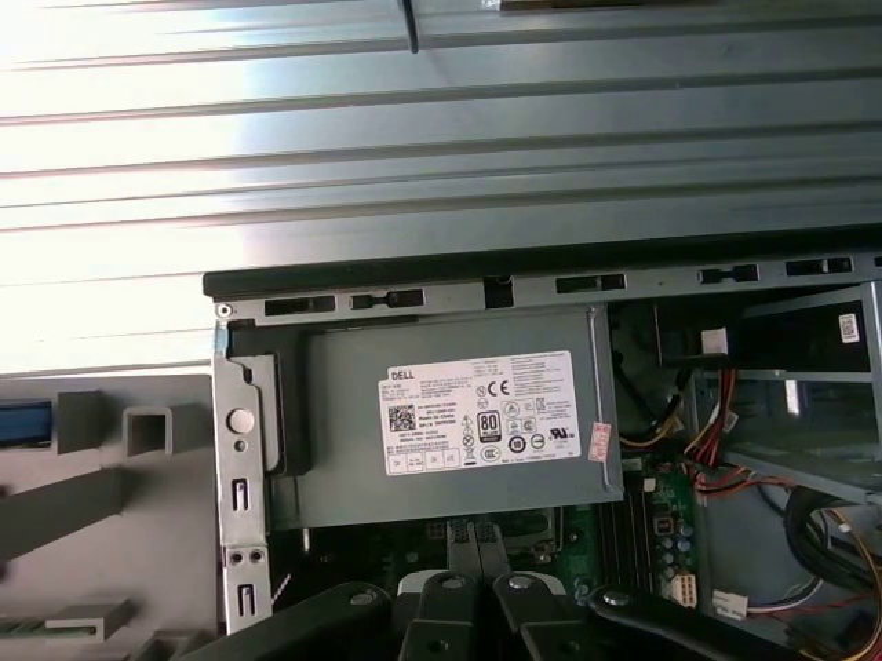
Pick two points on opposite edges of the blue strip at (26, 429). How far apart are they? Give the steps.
Physical span ~ 2.6 cm
Endpoints: (25, 402), (27, 446)
Apparent span = sqrt((27 - 25)**2 + (446 - 402)**2) = 44 px
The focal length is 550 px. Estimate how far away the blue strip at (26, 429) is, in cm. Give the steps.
Depth = focal length * physical span / apparent span = 550 * 2.6 / 44 = 32.5 cm
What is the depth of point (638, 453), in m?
0.359
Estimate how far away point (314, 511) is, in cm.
21.3
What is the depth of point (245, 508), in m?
0.198
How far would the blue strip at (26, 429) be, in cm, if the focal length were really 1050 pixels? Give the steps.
Depth = focal length * physical span / apparent span = 1050 * 2.6 / 44 = 62.0 cm
